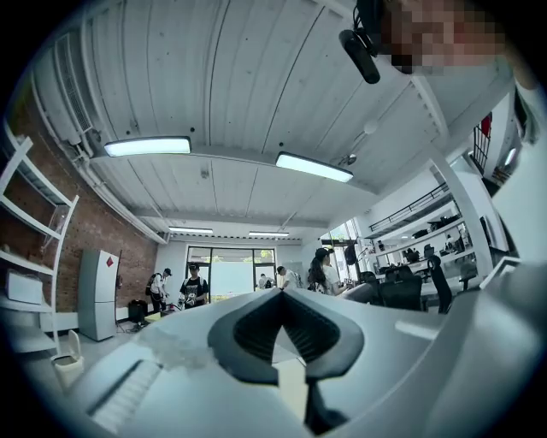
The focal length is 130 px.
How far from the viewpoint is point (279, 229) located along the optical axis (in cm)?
384.4

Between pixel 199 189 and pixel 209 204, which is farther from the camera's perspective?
pixel 209 204

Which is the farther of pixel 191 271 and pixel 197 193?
pixel 197 193

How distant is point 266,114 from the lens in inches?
43.44

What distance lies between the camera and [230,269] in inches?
160.43

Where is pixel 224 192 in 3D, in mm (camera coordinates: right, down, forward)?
(-939, -508, 2210)

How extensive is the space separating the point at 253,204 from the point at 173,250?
10.837ft

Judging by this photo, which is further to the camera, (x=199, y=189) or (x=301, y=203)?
(x=301, y=203)

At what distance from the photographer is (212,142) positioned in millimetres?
1314

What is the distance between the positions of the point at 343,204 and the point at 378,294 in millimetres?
2141

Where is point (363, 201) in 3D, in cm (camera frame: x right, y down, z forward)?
(198.3, -44.3, 258.4)

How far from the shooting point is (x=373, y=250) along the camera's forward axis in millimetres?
2136

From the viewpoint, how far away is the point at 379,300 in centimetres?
117.6

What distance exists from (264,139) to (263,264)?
404.3 centimetres

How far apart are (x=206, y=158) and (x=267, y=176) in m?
0.946

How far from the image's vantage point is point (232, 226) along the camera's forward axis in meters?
3.550

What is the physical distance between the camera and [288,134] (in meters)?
1.334
